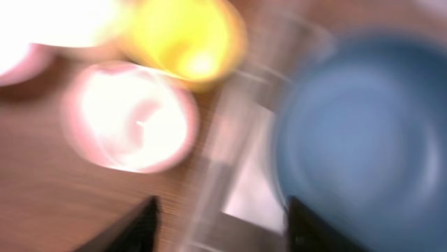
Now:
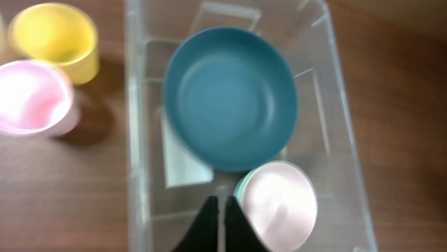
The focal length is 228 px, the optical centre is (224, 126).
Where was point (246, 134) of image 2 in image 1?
[392, 199]
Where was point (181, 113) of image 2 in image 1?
[305, 150]
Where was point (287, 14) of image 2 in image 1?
out of view
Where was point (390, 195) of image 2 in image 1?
out of view
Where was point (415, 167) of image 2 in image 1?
out of view
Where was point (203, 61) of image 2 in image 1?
[353, 78]
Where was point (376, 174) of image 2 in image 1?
out of view
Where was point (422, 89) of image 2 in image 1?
out of view
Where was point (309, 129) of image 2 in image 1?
out of view
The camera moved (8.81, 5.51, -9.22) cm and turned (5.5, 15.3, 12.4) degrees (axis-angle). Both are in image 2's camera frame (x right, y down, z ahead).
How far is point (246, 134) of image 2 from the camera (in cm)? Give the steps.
In image 1: (392, 199)
Lens distortion: small
Without the rotation = (392, 199) rotated by (-5.5, -15.3, -12.4) degrees = (327, 183)
Disparity in x = 327 − 246 = 81 px
Pixels from centre = 327 − 224 = 103 px
Depth = (focal length × move right − pixels from centre × move ahead) ÷ disparity = (228 × 8.81 − 103 × (-9.22)) ÷ 81 = (2008.68 − (-949.66)) ÷ 81 = 2958.34 ÷ 81 = 36.5 cm
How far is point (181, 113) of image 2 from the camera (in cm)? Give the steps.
In image 1: (305, 150)
Lens distortion: small
Without the rotation = (305, 150) rotated by (-5.5, -15.3, -12.4) degrees = (247, 159)
Disparity in x = 247 − 181 = 66 px
Pixels from centre = 247 − 224 = 23 px
Depth = (focal length × move right − pixels from centre × move ahead) ÷ disparity = (228 × 8.81 − 23 × (-9.22)) ÷ 66 = (2008.68 − (-212.06)) ÷ 66 = 2220.74 ÷ 66 = 33.6 cm
